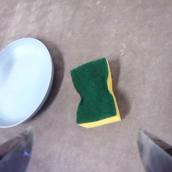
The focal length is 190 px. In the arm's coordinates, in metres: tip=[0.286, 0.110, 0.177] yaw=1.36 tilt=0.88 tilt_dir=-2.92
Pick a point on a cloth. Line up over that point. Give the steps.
Cloth: pixel (95, 93)
Going straight down, the gripper lands at: (137, 156)
Error right in the image ≈ -0.047 m
Error up in the image ≈ 0.091 m
Image right, in the arm's axes = (cos(yaw), sin(yaw)) = (cos(1.36), sin(1.36)) = (0.209, 0.978)
Image up, in the arm's axes = (-sin(yaw), cos(yaw)) = (-0.978, 0.209)
Move = error right · image right + error up · image up = -0.047 · (0.209, 0.978) + 0.091 · (-0.978, 0.209) = (-0.099, -0.027) m
Target = tip + move = (0.286, 0.110) + (-0.099, -0.027) = (0.187, 0.083) m
Length of the move = √((-0.099)² + (-0.027)²) = 0.103 m
Lined up before the move (within 0.02 m)? 0.103 ≥ 0.02, so no
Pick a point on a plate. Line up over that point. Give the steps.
Plate: pixel (16, 82)
Going straight down, the gripper lands at: (137, 156)
Error right in the image ≈ -0.249 m
Error up in the image ≈ 0.167 m
Image right, in the arm's axes = (cos(yaw), sin(yaw)) = (cos(1.36), sin(1.36)) = (0.209, 0.978)
Image up, in the arm's axes = (-sin(yaw), cos(yaw)) = (-0.978, 0.209)
Move = error right · image right + error up · image up = -0.249 · (0.209, 0.978) + 0.167 · (-0.978, 0.209) = (-0.215, -0.209) m
Target = tip + move = (0.286, 0.110) + (-0.215, -0.209) = (0.071, -0.099) m
Length of the move = √((-0.215)² + (-0.209)²) = 0.300 m
Lined up before the move (within 0.02 m)? 0.300 ≥ 0.02, so no
